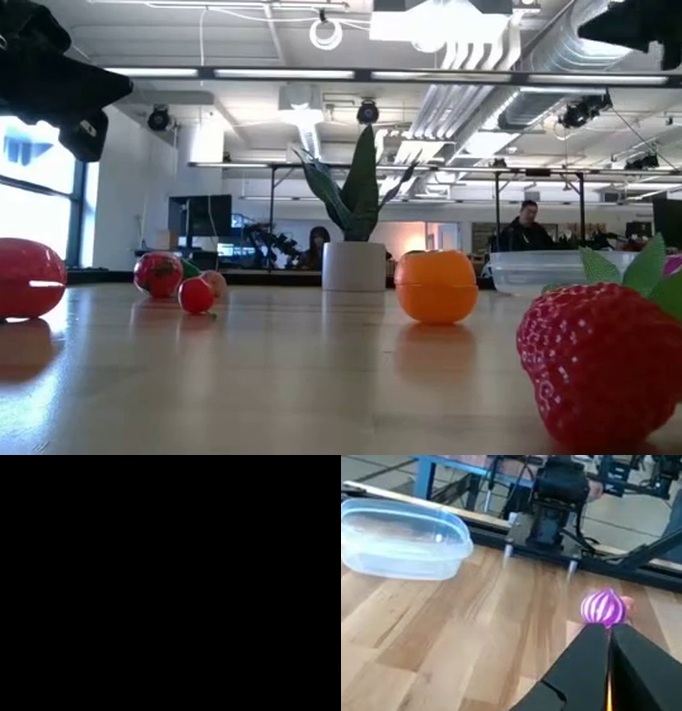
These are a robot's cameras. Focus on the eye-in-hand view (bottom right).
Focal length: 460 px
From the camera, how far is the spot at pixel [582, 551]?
30.1 in.
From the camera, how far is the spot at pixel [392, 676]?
15.2 in.
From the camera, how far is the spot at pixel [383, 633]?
17.3 in.
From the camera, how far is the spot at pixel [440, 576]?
22.8 in.
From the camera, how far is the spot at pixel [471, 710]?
14.3 in.
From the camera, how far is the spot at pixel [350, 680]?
14.7 in.
